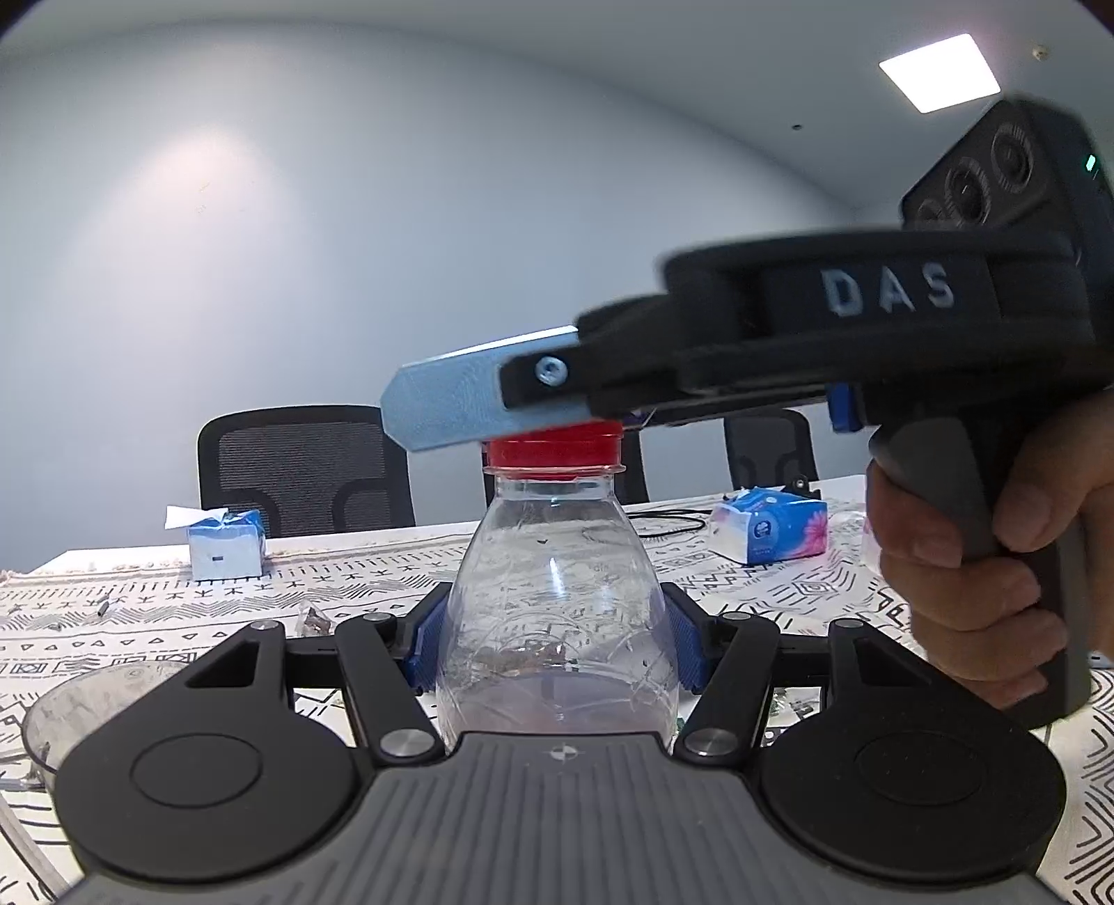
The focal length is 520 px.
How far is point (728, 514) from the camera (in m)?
0.627
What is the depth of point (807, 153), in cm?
240.5
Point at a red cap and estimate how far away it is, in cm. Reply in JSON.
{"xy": [582, 447], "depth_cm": 10.9}
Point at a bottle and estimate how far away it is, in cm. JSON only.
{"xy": [555, 636], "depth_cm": 10.1}
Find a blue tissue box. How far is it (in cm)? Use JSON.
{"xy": [759, 526], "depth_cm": 58.3}
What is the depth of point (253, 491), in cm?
86.9
